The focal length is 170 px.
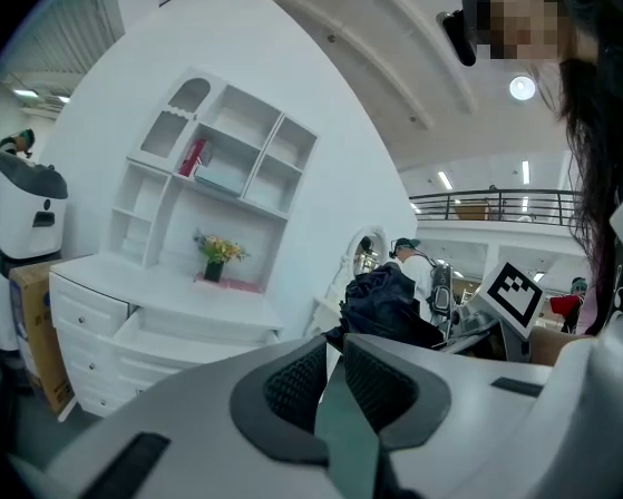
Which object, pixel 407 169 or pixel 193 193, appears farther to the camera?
pixel 407 169

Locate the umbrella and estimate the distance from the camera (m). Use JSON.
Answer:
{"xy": [387, 304], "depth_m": 0.153}

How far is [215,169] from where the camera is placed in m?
0.984

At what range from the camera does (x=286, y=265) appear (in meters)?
1.292

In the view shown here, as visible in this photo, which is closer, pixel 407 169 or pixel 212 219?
pixel 212 219

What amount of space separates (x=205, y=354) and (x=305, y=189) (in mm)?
1207

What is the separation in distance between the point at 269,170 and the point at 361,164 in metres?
0.953

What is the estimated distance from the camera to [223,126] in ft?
3.139

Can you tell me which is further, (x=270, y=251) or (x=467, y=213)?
(x=467, y=213)

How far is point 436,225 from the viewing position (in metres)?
3.636

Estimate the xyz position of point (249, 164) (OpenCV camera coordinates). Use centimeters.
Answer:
(-43.6, -58.4, 107.5)

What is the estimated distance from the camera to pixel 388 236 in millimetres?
1864

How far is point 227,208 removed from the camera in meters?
1.052

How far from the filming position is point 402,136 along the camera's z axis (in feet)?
14.010

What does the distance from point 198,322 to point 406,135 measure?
6.257m

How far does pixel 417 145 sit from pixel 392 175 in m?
4.117

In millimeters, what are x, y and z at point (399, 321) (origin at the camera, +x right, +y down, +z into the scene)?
(87, 73, 146)

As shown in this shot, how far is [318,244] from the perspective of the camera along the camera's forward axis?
55.51 inches
